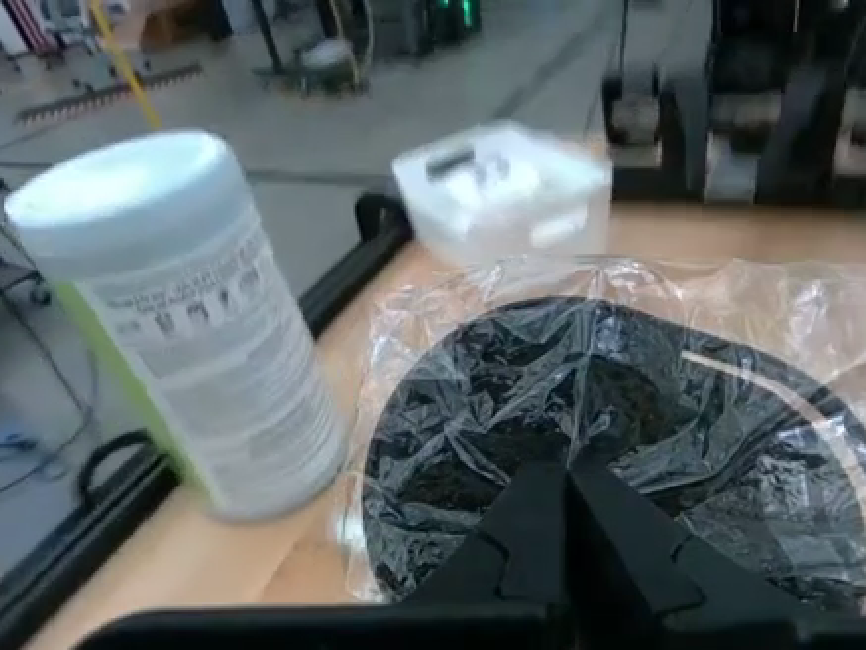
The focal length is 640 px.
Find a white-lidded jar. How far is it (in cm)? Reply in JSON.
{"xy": [135, 220], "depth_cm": 28.0}
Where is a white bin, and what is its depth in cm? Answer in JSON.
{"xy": [502, 187], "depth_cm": 58.5}
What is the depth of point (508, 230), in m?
0.51
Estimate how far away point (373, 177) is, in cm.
303.3
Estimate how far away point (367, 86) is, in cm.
417.1
